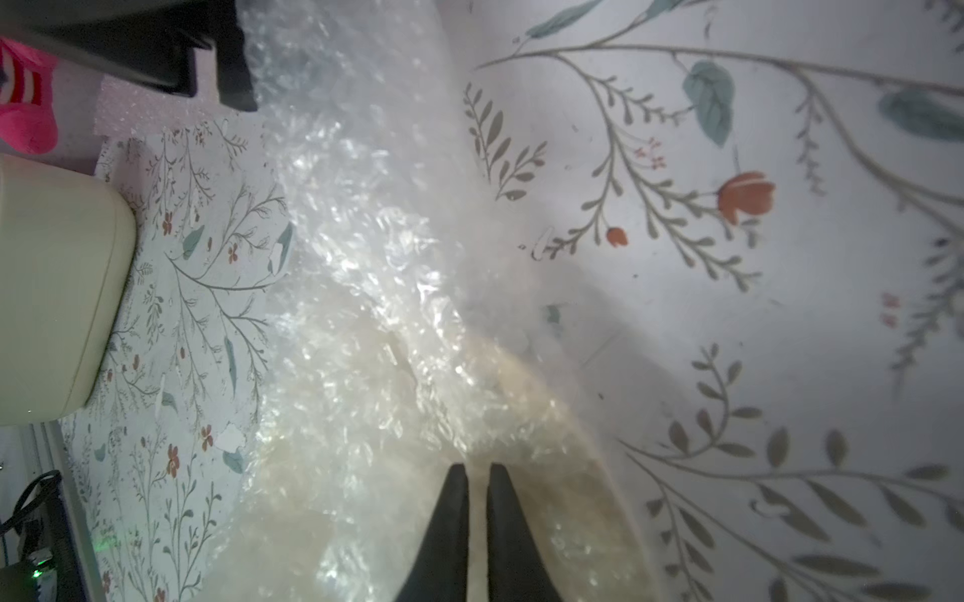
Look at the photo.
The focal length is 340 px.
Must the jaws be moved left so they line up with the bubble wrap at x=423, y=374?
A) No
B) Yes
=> B)
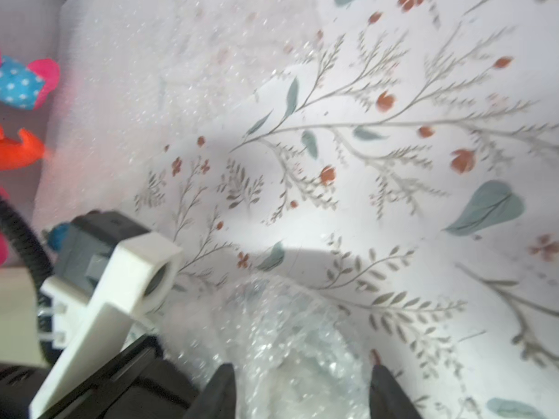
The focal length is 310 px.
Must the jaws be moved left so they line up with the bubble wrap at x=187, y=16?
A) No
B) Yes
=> B)
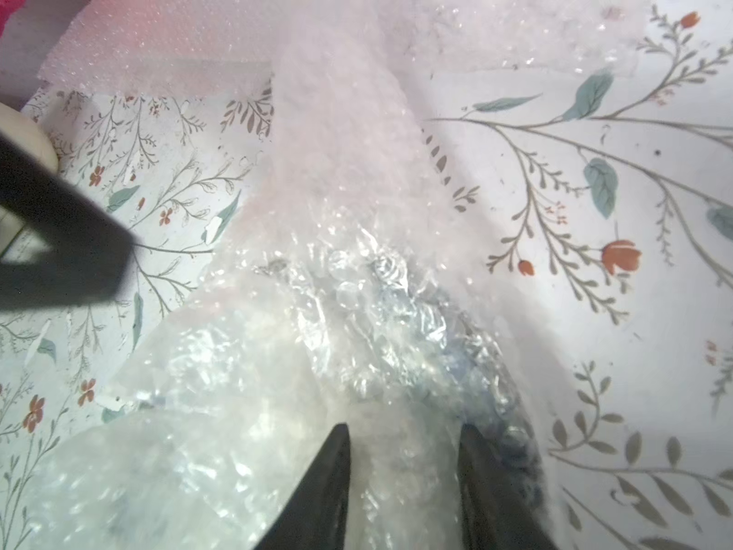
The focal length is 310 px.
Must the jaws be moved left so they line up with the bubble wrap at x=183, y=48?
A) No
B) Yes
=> B)
